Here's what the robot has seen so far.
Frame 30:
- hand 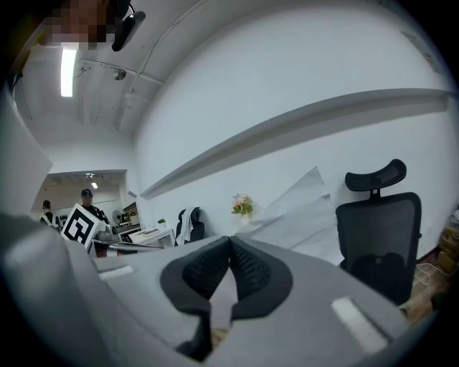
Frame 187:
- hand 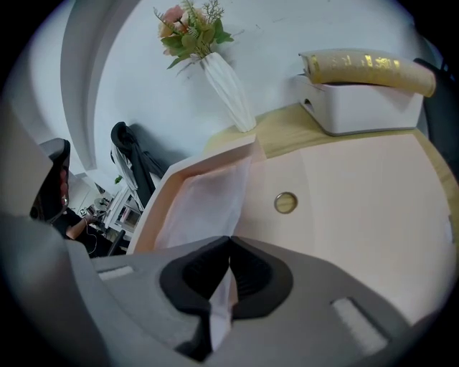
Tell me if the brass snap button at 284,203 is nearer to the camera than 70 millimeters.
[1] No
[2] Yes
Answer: [1] No
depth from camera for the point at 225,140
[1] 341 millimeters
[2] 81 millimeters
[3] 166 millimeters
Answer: [1] 341 millimeters
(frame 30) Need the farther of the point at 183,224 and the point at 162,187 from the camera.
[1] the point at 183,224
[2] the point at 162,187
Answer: [2] the point at 162,187
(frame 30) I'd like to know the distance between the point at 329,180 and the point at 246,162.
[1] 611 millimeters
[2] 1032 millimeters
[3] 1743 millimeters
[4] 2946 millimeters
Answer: [1] 611 millimeters
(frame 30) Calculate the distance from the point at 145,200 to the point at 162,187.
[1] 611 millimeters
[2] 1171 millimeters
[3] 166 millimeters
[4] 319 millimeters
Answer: [2] 1171 millimeters
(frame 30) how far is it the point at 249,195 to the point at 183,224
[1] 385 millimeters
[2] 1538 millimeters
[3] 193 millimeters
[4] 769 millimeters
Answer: [4] 769 millimeters
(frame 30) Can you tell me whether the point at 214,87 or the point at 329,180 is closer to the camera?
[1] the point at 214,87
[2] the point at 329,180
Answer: [2] the point at 329,180
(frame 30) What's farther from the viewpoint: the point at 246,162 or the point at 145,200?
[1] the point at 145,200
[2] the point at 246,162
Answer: [1] the point at 145,200
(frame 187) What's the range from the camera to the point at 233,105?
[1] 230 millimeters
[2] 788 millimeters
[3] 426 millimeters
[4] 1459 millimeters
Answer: [1] 230 millimeters
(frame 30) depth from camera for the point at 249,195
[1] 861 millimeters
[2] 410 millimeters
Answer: [1] 861 millimeters
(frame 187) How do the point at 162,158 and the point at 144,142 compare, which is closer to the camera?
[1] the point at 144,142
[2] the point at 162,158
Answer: [1] the point at 144,142
